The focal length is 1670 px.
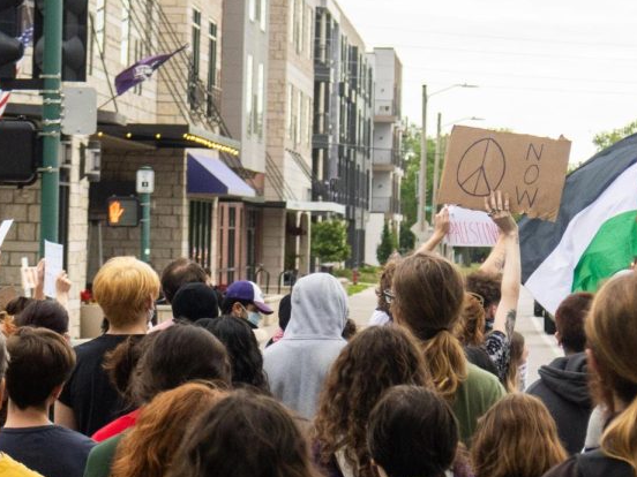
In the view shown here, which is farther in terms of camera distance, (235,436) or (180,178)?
(180,178)

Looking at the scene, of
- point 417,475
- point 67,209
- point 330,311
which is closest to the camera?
point 417,475

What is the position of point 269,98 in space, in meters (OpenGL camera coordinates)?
(-1.69, 4.83, -57.52)

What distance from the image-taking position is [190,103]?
39.5m

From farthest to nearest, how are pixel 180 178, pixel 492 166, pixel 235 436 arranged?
pixel 180 178
pixel 492 166
pixel 235 436

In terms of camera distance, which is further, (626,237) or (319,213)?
(319,213)

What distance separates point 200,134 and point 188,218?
30.1ft

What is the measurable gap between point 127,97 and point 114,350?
2709 cm

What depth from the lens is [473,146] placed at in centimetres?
1139

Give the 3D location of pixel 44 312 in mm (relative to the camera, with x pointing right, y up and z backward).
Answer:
(-1257, -341, -7728)

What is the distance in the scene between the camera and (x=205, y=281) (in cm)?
951

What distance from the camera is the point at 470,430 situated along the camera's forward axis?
639 centimetres

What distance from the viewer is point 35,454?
5276mm

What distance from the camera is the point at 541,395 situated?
21.5 feet

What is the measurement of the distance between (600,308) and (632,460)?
352 mm

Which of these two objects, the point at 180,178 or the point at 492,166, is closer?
the point at 492,166

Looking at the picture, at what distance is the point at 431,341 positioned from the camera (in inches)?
251

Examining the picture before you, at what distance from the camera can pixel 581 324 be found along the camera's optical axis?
774 cm

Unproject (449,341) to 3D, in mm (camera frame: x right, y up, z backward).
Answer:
(498, -392, -6358)

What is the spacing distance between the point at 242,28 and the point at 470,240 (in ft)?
116

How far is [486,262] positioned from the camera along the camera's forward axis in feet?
30.8

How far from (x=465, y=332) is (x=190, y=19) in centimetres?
3245

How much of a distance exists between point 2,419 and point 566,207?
15.9 feet
